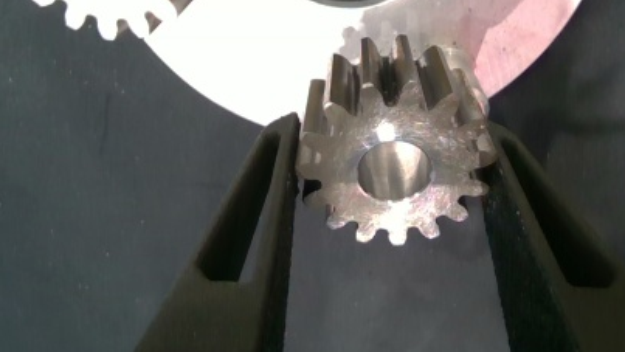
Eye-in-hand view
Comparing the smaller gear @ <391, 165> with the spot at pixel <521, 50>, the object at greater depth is the spot at pixel <521, 50>.
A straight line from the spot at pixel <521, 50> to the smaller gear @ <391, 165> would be sixty-five millimetres long.
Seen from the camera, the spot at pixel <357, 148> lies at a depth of one hundred one millimetres.
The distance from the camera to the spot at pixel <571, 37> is one hundred forty-five millimetres.
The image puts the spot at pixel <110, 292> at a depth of two hundred twenty millimetres.
